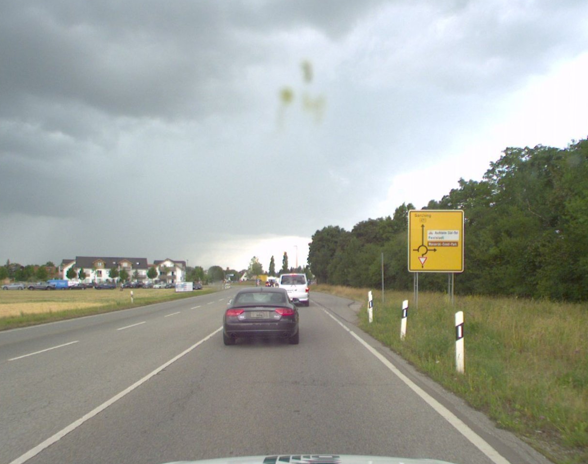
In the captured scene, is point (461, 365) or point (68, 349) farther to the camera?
point (68, 349)

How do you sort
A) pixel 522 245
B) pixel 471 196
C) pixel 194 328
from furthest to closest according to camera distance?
1. pixel 471 196
2. pixel 522 245
3. pixel 194 328

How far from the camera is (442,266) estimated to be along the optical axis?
22200 millimetres

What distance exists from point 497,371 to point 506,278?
24.4m

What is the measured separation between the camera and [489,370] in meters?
6.71

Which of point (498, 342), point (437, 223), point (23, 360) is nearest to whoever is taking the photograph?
point (23, 360)

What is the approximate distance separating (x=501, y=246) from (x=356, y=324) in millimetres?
17169

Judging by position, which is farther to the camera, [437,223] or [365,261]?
[365,261]

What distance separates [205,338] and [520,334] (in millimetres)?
8235

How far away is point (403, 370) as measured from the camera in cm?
776

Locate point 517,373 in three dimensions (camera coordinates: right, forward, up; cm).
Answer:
(367, 747, -231)

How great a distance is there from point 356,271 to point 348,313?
42.9m

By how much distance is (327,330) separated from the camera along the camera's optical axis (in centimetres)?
1413

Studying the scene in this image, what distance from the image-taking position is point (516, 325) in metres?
13.3

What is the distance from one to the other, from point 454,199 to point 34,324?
49.8 m

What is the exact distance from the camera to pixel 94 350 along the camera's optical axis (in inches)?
415

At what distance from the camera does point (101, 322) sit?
18847 millimetres

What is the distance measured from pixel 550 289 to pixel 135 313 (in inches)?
819

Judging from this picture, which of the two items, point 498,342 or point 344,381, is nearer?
point 344,381

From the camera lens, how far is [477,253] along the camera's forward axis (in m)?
31.3

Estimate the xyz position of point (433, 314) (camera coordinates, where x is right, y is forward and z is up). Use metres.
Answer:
(5.55, 18.33, -3.29)

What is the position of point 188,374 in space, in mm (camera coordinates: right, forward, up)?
(-1760, 7628, -2359)

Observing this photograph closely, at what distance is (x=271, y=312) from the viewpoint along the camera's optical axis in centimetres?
1020
